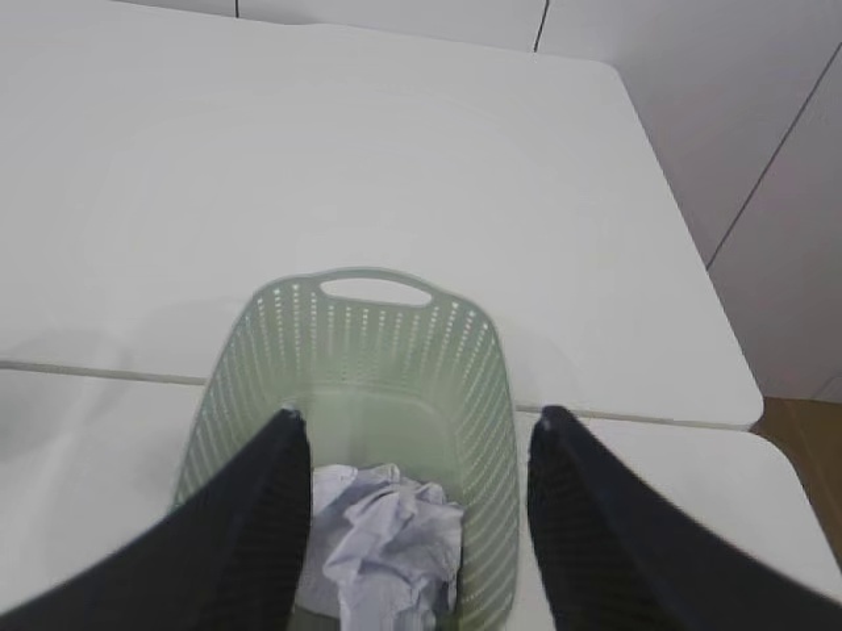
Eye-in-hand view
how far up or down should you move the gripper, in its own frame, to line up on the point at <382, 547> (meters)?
0.155 m down.
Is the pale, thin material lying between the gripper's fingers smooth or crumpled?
It is crumpled.
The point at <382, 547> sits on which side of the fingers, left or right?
Left.
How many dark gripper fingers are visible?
Two fingers.
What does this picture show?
A dark two-fingered gripper is held over a pale green plastic basket with a crumpled whitish item inside, on a white table.
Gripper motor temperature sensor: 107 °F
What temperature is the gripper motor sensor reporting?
The gripper motor sensor reports 107 °F.
